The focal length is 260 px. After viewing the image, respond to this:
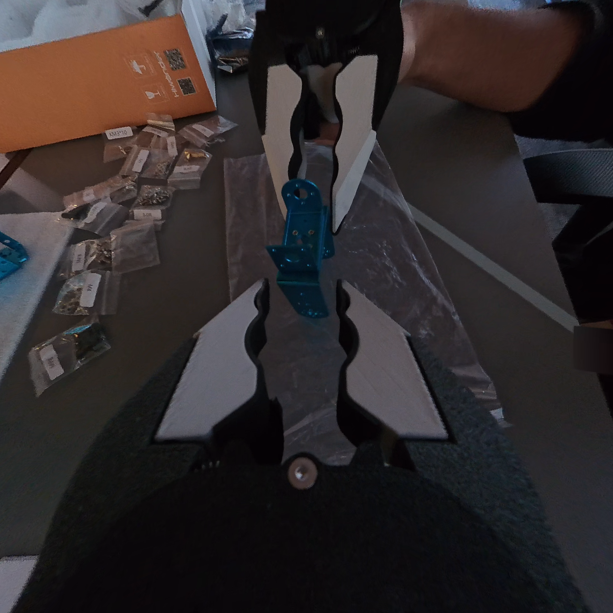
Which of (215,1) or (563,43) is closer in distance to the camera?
(563,43)

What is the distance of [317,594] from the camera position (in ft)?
0.124

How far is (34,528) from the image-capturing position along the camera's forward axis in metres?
0.161

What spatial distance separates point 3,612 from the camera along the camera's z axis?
5.72 inches

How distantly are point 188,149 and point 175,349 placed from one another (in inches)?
9.37

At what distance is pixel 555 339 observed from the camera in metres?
0.185

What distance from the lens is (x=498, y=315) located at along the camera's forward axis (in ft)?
0.643

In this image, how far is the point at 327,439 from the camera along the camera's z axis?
0.170 metres

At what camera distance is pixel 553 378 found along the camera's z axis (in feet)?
0.575

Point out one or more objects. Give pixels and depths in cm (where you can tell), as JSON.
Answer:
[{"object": "clear plastic bag", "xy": [381, 265]}, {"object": "orange box", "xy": [93, 76], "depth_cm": 28.0}]

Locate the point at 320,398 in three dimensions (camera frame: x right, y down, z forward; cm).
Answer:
(1.0, 6.5, 18.1)

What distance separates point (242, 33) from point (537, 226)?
0.459 meters

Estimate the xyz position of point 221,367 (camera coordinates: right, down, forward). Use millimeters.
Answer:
(-27, 19, 80)

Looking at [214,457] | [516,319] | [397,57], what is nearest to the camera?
[214,457]

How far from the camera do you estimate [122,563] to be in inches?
1.59

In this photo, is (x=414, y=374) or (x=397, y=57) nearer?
(x=414, y=374)

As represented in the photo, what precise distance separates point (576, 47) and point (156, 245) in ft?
1.394

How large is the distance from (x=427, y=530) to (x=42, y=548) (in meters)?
0.242
